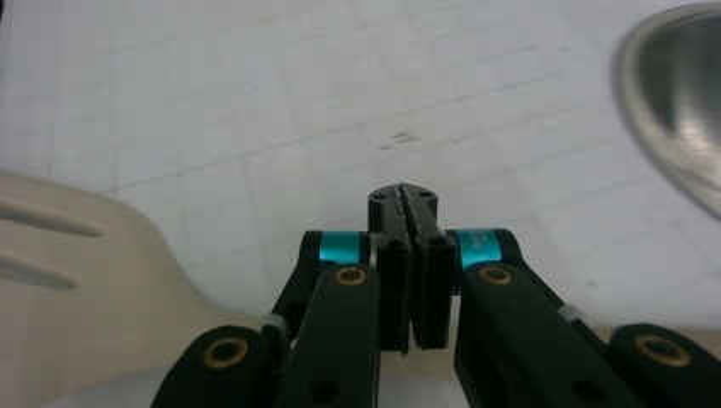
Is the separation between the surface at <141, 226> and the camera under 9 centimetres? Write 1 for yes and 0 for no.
0
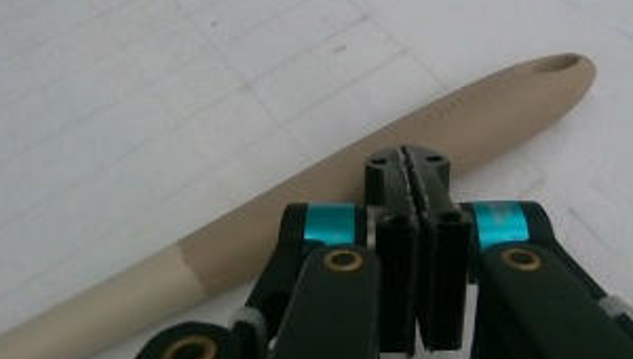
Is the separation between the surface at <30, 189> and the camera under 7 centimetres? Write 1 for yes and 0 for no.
0
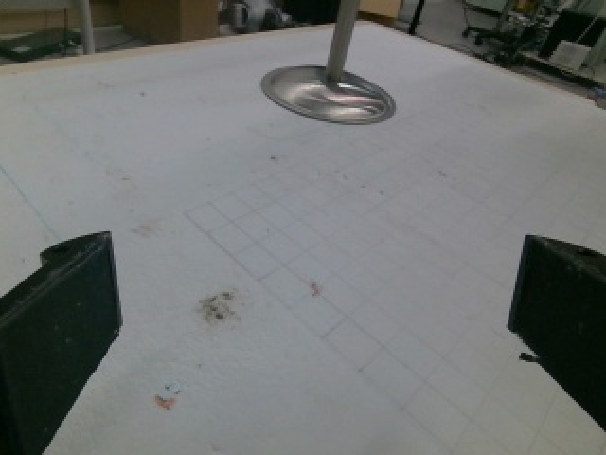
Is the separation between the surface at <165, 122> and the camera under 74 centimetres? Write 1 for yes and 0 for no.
1
